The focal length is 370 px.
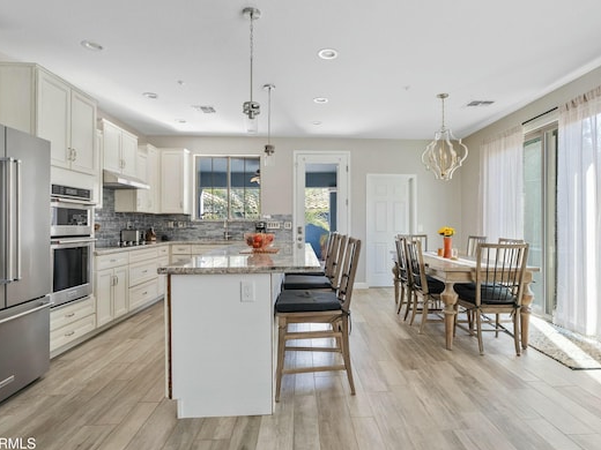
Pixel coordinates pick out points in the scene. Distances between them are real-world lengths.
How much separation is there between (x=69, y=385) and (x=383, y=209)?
200 inches

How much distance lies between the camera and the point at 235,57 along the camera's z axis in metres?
3.32

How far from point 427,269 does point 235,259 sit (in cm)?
203

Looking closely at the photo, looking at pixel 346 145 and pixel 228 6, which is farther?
pixel 346 145

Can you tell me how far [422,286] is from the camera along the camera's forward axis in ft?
12.5

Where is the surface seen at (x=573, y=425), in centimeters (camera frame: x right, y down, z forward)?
(155, 113, 202)

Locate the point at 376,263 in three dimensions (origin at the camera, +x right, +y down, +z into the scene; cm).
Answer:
(135, 68, 650)

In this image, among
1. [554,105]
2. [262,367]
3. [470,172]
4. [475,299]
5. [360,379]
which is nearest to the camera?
[262,367]

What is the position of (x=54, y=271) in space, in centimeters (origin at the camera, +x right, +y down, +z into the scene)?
(-203, 39, 321)

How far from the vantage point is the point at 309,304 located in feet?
7.97

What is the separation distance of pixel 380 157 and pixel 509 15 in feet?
13.0

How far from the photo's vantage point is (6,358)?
2.47m

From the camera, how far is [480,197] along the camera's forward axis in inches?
217

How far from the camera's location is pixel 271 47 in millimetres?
3124

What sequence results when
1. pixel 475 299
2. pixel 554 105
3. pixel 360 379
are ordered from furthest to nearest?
pixel 554 105
pixel 475 299
pixel 360 379

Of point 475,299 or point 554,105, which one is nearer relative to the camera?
point 475,299

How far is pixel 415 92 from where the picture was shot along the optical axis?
414cm

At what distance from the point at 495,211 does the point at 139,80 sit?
4.75 m

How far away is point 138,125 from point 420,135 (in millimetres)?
4515

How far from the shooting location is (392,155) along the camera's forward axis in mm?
6499

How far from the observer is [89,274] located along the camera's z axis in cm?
371

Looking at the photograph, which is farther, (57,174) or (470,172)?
(470,172)

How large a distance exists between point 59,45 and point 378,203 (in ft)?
16.0
